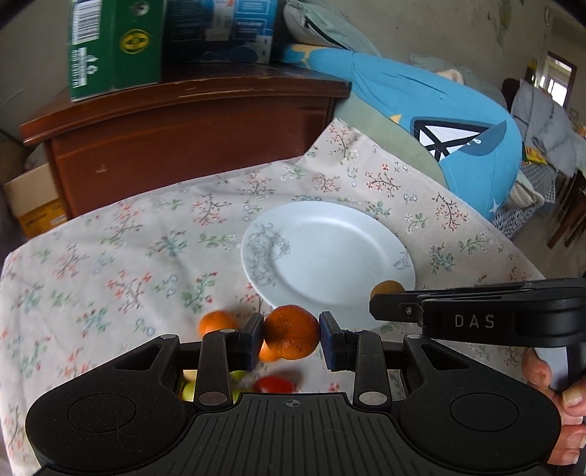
| pixel (397, 311) camera range | 16.8cm. |
| pixel (303, 60) camera range | 46.0cm. |
| pixel (423, 118) camera range | 31.7cm. |
| pixel (149, 274) camera range | 26.5cm. |
| pixel (404, 142) camera range | 35.7cm. |
| pixel (459, 88) camera range | 26.4cm. |
